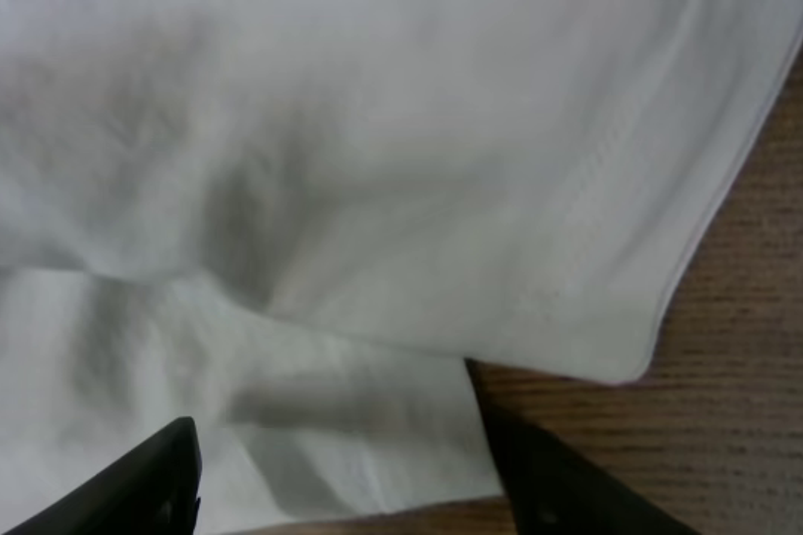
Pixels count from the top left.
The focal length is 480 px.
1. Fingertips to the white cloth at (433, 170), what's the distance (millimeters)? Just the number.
54
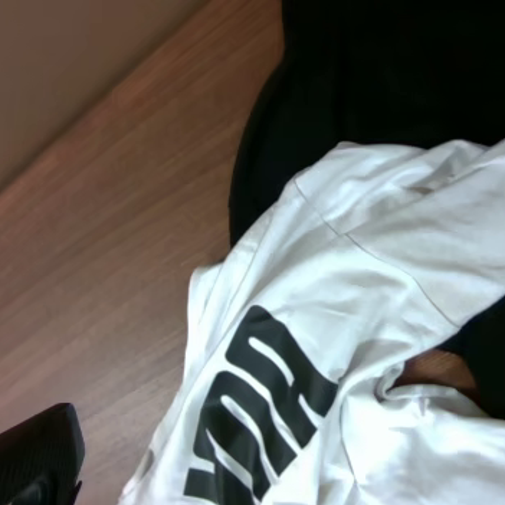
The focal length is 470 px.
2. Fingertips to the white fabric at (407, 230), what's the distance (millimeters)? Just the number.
191
